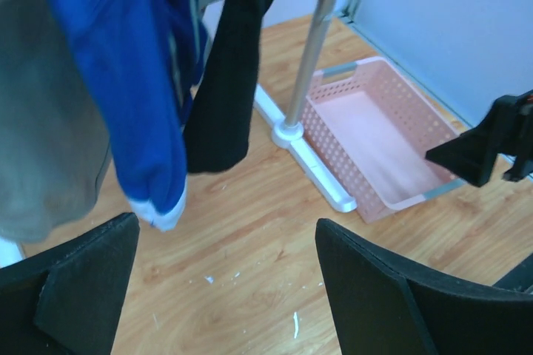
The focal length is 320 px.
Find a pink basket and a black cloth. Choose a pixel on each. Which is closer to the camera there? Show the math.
Pink basket: at (374, 126), depth: about 64.5 cm
Black cloth: at (218, 125), depth: about 23.2 cm
Comparison: 23.2 < 64.5
Closer: black cloth
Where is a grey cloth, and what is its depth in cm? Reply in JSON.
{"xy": [8, 158], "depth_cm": 17.5}
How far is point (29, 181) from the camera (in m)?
0.191
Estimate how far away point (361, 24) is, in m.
0.889
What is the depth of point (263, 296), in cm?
46.4
